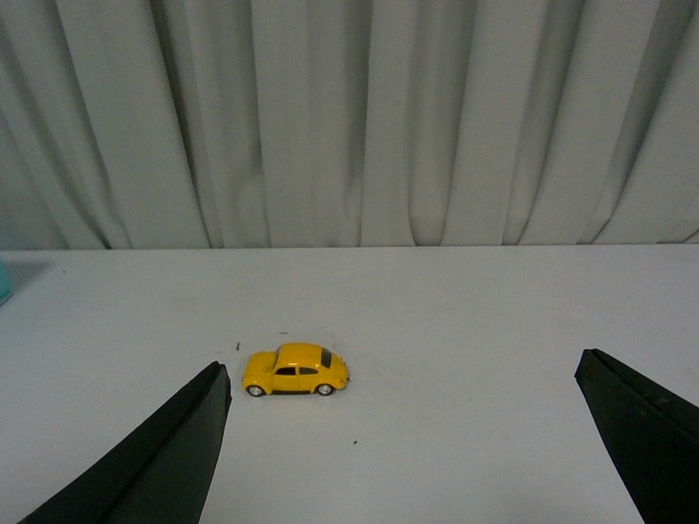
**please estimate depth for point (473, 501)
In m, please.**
Estimated at 0.34 m.

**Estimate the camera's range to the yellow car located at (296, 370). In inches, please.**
16 in from the camera.

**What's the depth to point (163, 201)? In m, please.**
Maybe 0.59 m.

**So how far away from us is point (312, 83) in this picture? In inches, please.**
Point (312, 83) sits about 20 in away.

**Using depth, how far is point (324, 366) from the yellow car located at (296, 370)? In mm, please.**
Just about 26 mm.

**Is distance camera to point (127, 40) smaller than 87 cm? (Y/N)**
Y

